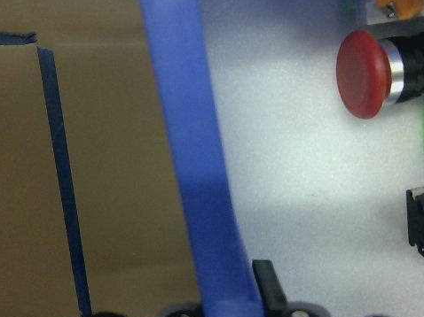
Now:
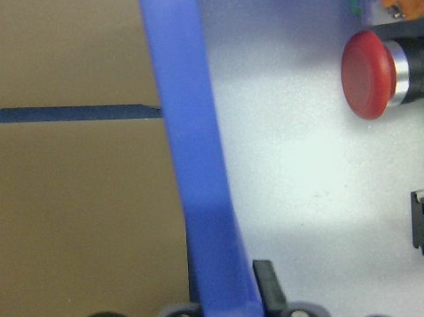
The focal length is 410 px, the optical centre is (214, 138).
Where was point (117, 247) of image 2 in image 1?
out of view
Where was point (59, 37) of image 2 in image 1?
out of view
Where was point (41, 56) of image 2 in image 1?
out of view
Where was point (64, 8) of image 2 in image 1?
out of view
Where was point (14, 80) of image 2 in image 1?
out of view
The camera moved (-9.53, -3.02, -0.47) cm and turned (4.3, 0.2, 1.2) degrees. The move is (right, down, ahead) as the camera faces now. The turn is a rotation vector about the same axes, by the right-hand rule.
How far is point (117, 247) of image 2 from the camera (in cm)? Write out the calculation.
Match in image 1: out of view, so can't triangulate
Depth: about 30.0 cm
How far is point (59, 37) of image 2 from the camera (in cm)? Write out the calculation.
Match in image 1: out of view, so can't triangulate
Depth: about 26.1 cm
